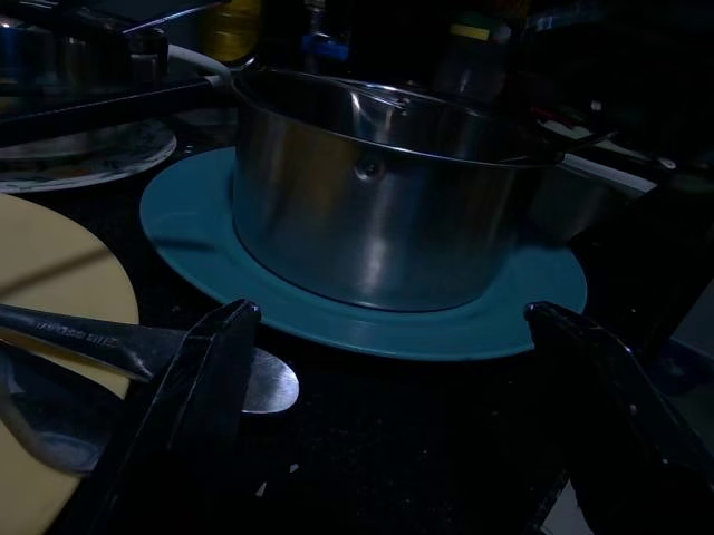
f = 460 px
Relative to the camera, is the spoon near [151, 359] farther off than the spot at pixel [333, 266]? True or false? false
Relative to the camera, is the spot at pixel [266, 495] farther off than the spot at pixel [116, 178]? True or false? false
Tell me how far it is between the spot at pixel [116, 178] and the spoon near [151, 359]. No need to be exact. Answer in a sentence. Going straight from the spot at pixel [116, 178] to the spoon near [151, 359] covers 16 cm.
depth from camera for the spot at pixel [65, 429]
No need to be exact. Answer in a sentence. Seen from the camera, the spot at pixel [65, 429] lies at a depth of 11 cm.
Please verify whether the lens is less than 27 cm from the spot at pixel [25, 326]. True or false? true
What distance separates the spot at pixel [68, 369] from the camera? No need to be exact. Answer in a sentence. The distance between the camera and the spot at pixel [68, 369] comes out to 12 cm.
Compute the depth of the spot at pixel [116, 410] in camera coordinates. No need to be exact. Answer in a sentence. The spot at pixel [116, 410] lies at roughly 11 cm from the camera.
